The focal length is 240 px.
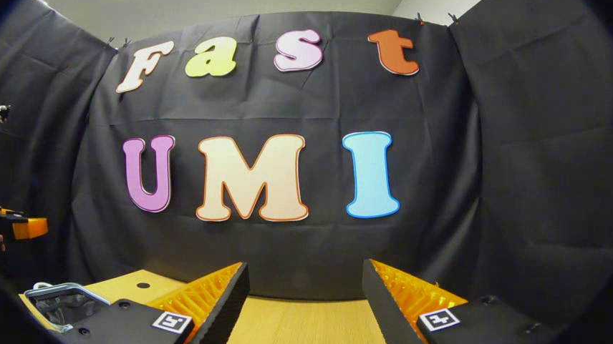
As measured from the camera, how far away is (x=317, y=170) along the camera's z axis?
728mm

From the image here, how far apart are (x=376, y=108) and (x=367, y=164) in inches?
9.40

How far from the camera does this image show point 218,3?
5.515 ft

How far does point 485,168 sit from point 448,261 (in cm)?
44.0

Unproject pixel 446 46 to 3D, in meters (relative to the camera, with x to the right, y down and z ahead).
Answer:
(0.671, -0.671, 0.785)

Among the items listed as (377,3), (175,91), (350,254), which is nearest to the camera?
(350,254)

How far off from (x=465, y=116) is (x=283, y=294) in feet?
3.381

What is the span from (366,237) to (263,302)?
1.436 feet

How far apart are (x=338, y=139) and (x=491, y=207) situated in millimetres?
671

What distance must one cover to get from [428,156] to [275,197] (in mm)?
547

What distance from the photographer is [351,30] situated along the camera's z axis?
2.673 feet

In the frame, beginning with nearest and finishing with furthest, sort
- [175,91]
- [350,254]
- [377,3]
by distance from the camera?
[350,254], [175,91], [377,3]

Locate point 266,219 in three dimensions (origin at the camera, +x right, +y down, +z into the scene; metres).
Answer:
(-0.127, 0.170, 0.702)

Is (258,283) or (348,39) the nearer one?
(258,283)

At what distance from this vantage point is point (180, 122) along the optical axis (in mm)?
743

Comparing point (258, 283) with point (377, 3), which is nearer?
point (258, 283)

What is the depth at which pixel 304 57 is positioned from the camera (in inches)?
31.41

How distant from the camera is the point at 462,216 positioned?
2.366 feet

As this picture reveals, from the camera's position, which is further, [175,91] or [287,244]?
[175,91]

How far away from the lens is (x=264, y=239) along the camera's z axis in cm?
69.6

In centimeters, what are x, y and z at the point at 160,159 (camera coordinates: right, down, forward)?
(-51.9, -4.7, 69.8)

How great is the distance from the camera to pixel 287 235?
27.38 inches

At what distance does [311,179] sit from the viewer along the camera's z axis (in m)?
0.722
